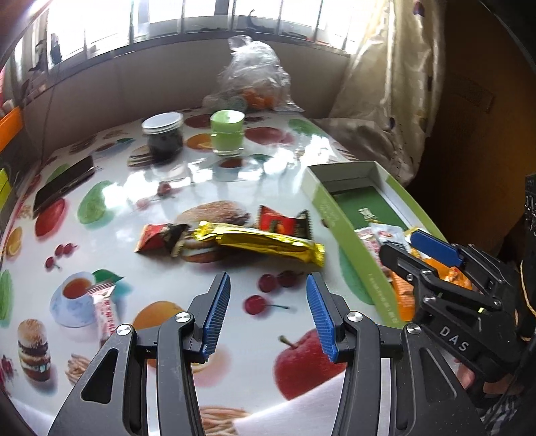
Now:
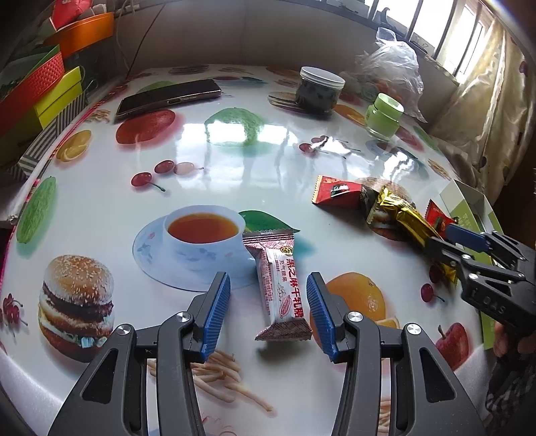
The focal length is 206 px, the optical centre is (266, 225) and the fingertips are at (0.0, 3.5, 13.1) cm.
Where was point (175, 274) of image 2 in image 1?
[68, 319]
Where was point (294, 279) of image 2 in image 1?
[108, 312]
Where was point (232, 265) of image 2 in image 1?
[88, 309]
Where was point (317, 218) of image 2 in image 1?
[137, 264]
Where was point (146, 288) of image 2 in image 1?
[58, 330]
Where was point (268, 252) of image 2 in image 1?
[94, 297]
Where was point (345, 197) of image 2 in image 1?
[153, 240]
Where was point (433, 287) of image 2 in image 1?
[266, 297]
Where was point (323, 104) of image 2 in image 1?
[170, 146]
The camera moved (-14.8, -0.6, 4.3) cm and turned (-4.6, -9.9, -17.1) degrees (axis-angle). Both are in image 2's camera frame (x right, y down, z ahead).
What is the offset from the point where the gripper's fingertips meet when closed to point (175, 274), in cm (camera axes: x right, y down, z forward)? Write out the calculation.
In image 1: (68, 319)
Lens distortion: too large to triangulate
Estimated depth ≈ 12.3 cm
Right of the camera ≈ -5.9 cm
Down from the camera ≈ 3.2 cm
From the fingertips = (right, down, depth) − fingertips = (-5.9, 3.2, 12.3) − (0.0, 3.5, 13.1) = (-5.9, -0.3, -0.8) cm
Would the fingertips close on that exact spot? no
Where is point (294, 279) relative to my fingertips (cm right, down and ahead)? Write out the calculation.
In image 1: (108, 312)
Lens distortion: too large to triangulate
Estimated depth ≈ 11.7 cm
Right of the camera = (x − centre x) × depth / focal length = (294 − 266) × 11.7 / 206 = 1.6 cm
Down from the camera = (y − centre y) × depth / focal length = (279 − 225) × 11.7 / 206 = 3.1 cm
From the fingertips = (right, down, depth) − fingertips = (1.6, 3.1, 11.7) − (0.0, 3.5, 13.1) = (1.6, -0.4, -1.4) cm
Would the fingertips close on that exact spot? yes
